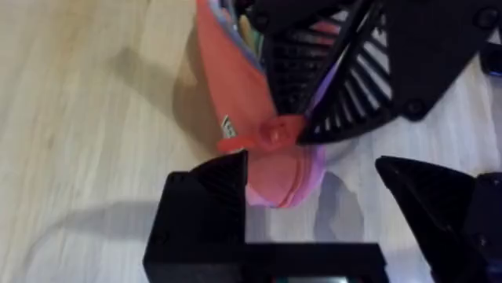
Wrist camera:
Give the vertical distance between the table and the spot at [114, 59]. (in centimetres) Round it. It's 0cm up.
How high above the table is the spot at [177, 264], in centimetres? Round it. Its height is 16cm.
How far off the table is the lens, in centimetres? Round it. The camera is at 26cm.
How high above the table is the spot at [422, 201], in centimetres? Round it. It's 14cm up.
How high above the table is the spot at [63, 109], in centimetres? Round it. It's 0cm up.
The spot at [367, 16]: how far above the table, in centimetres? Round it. Its height is 17cm.
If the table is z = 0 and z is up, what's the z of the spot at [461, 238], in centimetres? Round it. It's 16cm up.
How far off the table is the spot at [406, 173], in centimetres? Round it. It's 12cm up.
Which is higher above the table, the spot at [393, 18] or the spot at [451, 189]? The spot at [393, 18] is higher.
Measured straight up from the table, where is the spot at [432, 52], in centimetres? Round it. Its height is 18cm.
